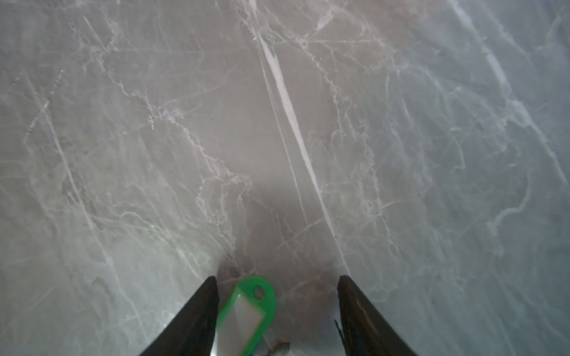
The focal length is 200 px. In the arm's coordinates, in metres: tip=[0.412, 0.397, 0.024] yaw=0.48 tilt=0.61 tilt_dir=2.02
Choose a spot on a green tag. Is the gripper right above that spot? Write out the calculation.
Green tag: pixel (249, 311)
Going straight down, the gripper lands at: (275, 280)
Error right in the image ≈ -0.013 m
Error up in the image ≈ -0.014 m
Image right, in the arm's axes = (cos(yaw), sin(yaw)) = (cos(0.48), sin(0.48)) = (0.887, 0.462)
Image up, in the arm's axes = (-sin(yaw), cos(yaw)) = (-0.462, 0.887)
Move = error right × image right + error up × image up = -0.013 × (0.887, 0.462) + (-0.014) × (-0.462, 0.887) = (-0.005, -0.018) m
Target = tip + move = (0.412, 0.397) + (-0.005, -0.018) = (0.407, 0.379) m
Distance to move = √((-0.005)² + (-0.018)²) = 0.019 m
Lined up (within 0.02 m)? 0.019 < 0.02, so yes
